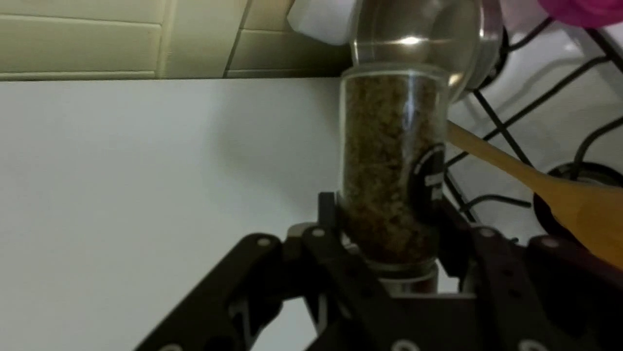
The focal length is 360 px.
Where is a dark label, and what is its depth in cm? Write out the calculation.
Position in the image: (425, 186)
Endpoints: (423, 222), (427, 150)
Span in pixels = √((427 − 423)² + (222 − 150)²) = 72 px
True span ≈ 2.8 cm
Depth = focal length × true span / span in pixels = 360 × 2.8 / 72 = 14.0 cm
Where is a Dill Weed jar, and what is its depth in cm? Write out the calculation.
Position in the image: (392, 94)
Endpoints: (386, 264), (395, 64)
Span in pixels = √((395 − 386)² + (264 − 64)²) = 200 px
True span ≈ 7.8 cm
Depth = focal length × true span / span in pixels = 360 × 7.8 / 200 = 14.0 cm
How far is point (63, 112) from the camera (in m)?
0.38
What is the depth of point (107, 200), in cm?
35.4
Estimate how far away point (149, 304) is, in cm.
32.6
